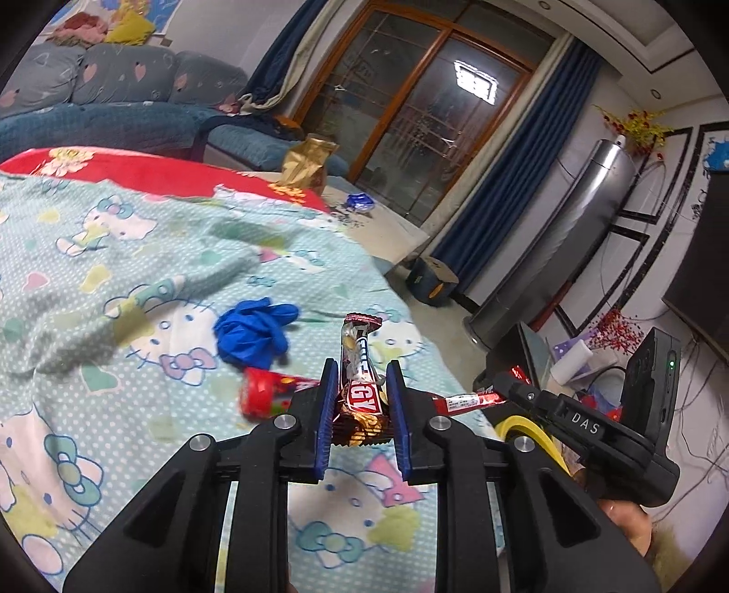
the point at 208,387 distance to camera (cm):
16.7
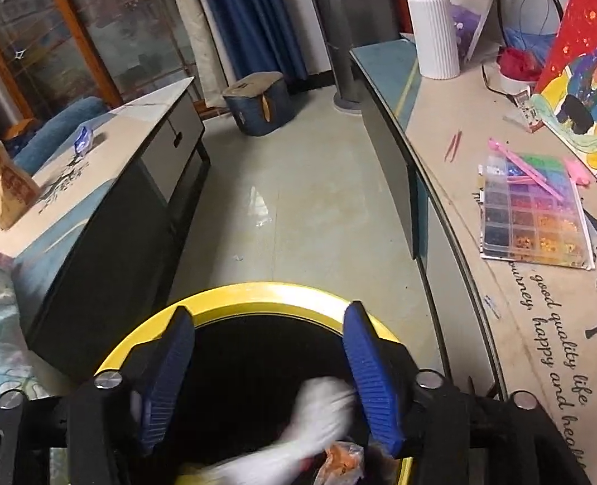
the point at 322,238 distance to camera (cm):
103.7
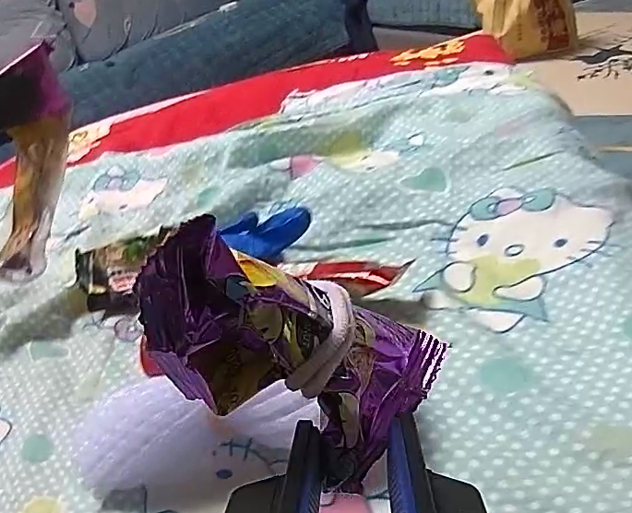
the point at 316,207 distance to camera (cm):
36.4
